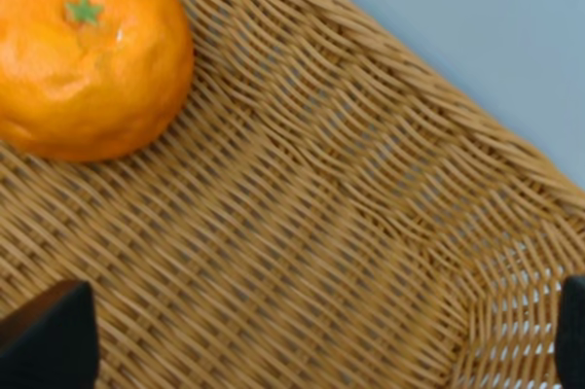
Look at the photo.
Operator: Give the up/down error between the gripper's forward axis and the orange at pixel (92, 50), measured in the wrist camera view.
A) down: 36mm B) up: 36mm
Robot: B)
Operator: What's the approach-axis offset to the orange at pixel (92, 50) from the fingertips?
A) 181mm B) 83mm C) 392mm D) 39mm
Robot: B)
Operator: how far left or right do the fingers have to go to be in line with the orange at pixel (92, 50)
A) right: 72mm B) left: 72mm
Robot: B)
